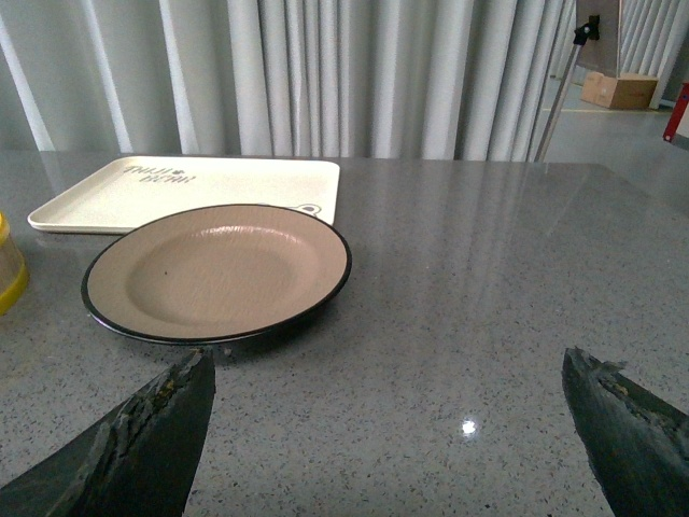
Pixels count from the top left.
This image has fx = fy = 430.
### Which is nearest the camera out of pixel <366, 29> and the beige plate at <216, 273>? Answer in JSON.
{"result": "beige plate at <216, 273>"}

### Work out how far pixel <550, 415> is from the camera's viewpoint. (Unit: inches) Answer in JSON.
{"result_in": 12}

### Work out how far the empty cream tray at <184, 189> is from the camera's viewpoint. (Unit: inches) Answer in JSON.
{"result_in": 25}

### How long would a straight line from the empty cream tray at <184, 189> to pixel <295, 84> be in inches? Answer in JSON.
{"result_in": 11}

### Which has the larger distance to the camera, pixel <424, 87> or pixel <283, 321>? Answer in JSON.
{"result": "pixel <424, 87>"}

